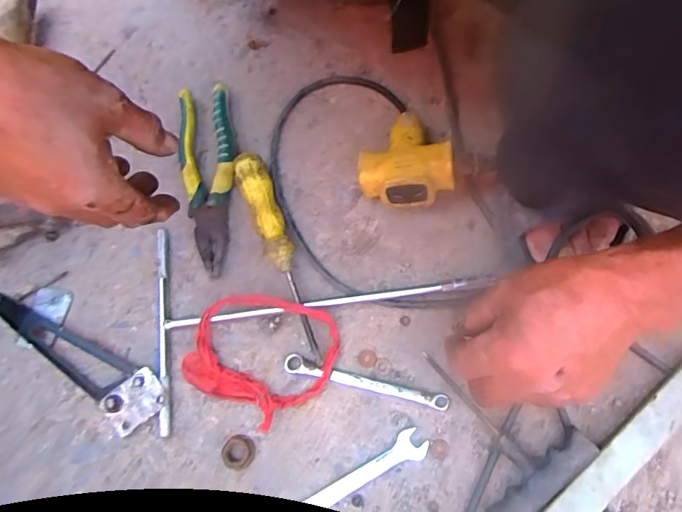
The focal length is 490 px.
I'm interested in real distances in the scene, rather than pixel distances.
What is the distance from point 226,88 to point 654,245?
0.41 metres

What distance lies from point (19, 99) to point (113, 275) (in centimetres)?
23.5

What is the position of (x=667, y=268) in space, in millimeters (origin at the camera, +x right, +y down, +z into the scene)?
(189, 7, 273)

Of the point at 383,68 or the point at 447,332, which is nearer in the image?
the point at 447,332

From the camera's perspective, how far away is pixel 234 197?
0.48m

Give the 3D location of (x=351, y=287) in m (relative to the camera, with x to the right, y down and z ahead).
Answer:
(0.010, 0.028, 0.441)

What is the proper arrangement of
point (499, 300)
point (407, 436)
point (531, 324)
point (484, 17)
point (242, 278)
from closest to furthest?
point (531, 324)
point (499, 300)
point (407, 436)
point (242, 278)
point (484, 17)

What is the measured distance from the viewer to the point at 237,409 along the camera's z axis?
41.5 centimetres

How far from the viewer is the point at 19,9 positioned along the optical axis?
20.71 inches

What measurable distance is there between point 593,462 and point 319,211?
1.010 feet

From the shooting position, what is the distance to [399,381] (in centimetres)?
41.3

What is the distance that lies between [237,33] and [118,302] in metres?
0.31

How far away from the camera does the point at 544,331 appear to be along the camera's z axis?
28.9cm

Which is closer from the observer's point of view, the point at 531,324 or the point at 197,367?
the point at 531,324

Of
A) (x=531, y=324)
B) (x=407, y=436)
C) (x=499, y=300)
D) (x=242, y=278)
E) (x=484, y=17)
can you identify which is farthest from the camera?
(x=484, y=17)

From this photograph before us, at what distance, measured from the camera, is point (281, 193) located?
0.47m

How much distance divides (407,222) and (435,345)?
0.12 meters

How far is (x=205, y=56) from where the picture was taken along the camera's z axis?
20.92 inches

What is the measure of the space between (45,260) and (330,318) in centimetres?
27.4

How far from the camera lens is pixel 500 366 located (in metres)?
0.30

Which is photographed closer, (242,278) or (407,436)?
(407,436)

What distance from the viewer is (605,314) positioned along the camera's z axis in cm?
28.5

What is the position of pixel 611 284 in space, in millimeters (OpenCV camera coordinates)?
(163, 17, 286)
